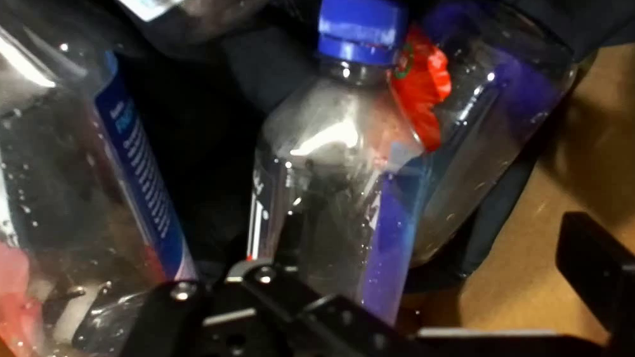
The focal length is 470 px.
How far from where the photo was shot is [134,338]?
0.311 feet

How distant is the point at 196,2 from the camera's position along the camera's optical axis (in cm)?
14.3

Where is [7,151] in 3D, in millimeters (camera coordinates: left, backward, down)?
(84, -133, -7)

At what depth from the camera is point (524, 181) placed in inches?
9.84

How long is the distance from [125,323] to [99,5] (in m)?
0.12

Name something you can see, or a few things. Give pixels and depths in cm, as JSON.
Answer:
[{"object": "blue-capped bottle", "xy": [334, 140], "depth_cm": 16.1}, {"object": "bigger bottle", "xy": [36, 167], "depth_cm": 13.9}]

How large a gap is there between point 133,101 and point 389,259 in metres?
0.11

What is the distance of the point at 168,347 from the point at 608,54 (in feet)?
0.73

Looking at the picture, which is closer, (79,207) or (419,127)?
(79,207)

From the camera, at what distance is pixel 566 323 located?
20.6 cm

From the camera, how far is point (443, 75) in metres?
0.19

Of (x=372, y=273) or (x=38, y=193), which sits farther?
(x=372, y=273)

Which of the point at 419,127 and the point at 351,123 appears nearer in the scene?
the point at 351,123

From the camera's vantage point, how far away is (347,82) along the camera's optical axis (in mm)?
163

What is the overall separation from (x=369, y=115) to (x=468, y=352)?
0.305 ft

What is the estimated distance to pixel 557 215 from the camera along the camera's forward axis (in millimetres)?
230

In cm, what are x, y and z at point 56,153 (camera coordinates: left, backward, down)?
(7.5, -14.0, -0.7)

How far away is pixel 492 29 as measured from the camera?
0.20m
